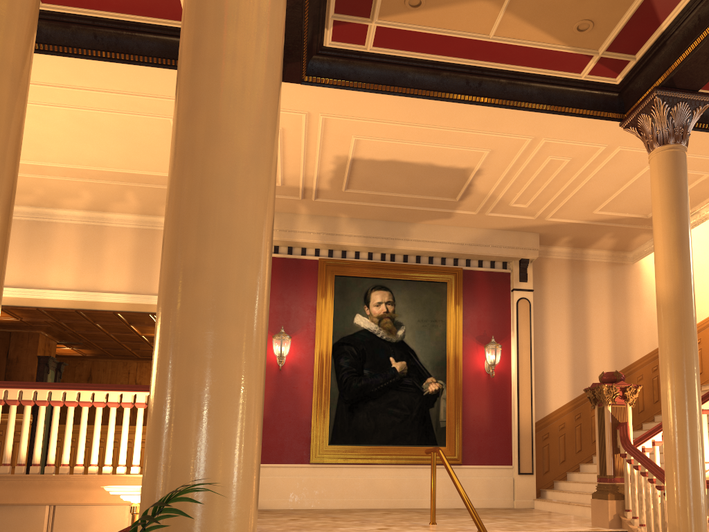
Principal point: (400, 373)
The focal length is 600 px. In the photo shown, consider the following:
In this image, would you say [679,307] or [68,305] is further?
[68,305]

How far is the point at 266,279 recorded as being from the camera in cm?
198

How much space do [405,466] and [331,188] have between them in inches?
180

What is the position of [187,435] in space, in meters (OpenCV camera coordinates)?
(-0.62, 0.18, 1.75)

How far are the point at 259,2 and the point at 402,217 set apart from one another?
8164 mm

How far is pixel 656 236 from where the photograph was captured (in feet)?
19.8

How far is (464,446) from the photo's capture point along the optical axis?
33.6 feet

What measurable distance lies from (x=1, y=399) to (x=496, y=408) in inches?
284

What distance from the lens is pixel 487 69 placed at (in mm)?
6118

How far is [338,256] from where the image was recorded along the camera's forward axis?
10.4 m

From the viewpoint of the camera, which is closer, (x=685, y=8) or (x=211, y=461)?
(x=211, y=461)

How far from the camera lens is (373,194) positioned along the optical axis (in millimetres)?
9207

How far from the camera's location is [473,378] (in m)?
10.5

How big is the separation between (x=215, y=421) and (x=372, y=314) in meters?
8.60

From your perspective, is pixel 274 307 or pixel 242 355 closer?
pixel 242 355

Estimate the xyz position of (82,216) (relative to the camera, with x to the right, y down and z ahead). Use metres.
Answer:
(-5.30, -2.58, 9.90)

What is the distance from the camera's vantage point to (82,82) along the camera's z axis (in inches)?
259

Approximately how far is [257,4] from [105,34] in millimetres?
4614

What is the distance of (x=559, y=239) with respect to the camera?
11.0m

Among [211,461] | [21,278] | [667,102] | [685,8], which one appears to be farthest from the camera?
[21,278]

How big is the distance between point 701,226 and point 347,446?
827cm

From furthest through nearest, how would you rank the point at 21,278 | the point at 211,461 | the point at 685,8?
the point at 21,278, the point at 685,8, the point at 211,461

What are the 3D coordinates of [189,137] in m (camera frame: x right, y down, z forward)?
(-0.68, -0.75, 1.91)
